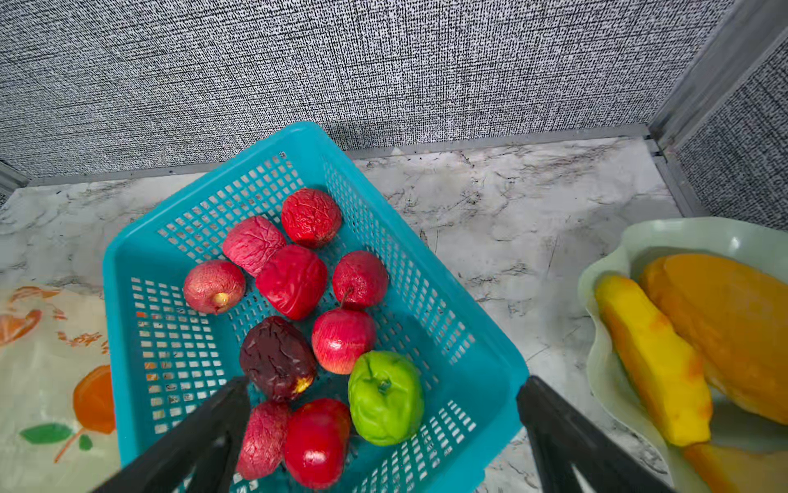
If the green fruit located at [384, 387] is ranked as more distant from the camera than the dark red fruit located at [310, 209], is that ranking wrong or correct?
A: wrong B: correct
A: wrong
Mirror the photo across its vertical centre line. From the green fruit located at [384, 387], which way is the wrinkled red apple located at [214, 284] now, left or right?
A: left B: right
B: right
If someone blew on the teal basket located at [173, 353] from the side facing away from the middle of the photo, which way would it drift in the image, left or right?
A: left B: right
B: right
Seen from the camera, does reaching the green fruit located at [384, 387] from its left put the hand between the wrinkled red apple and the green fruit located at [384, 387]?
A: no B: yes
B: yes
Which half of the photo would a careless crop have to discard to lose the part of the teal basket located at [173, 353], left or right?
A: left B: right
A: left
